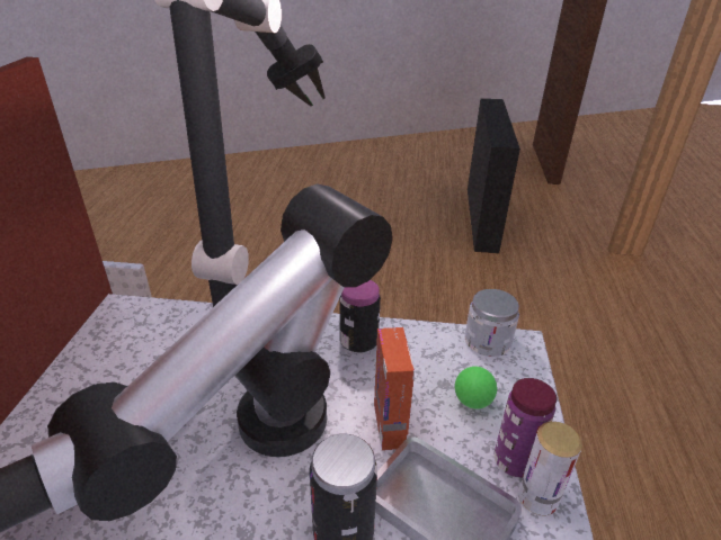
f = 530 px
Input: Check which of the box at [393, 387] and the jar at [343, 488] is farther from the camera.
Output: The box
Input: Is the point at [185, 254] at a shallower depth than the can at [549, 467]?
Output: Nope
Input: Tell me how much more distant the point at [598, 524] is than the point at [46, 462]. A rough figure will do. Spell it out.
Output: Nine hundred ninety-seven millimetres
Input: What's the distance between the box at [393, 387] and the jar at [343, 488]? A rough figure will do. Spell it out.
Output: One hundred seventy-four millimetres
